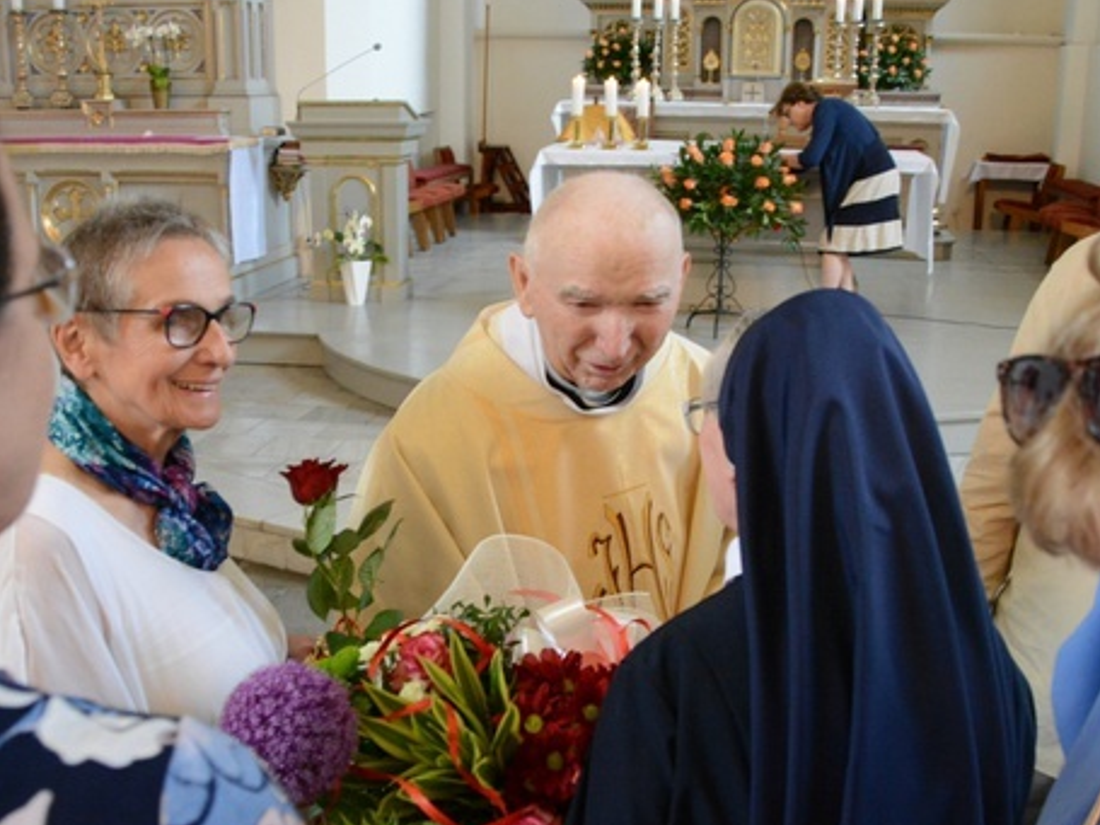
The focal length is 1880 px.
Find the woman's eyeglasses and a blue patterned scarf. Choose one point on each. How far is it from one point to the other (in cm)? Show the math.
Woman's eyeglasses: pixel (194, 320), depth ≈ 213.2 cm
Blue patterned scarf: pixel (146, 480), depth ≈ 211.0 cm
Difference across the image ≈ 18.8 cm
Depth difference = 213.2 - 211.0 = 2.2 cm
Straight-line distance = sqrt(difference across the image^2 + depth difference^2) = sqrt(18.8^2 + 2.2^2) = 18.9 cm
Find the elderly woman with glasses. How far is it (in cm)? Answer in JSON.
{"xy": [131, 489], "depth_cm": 210.1}
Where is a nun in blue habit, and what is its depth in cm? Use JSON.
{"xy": [791, 763], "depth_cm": 163.3}
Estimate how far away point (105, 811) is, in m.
1.203
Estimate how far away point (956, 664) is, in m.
1.627
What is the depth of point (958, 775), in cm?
163.8
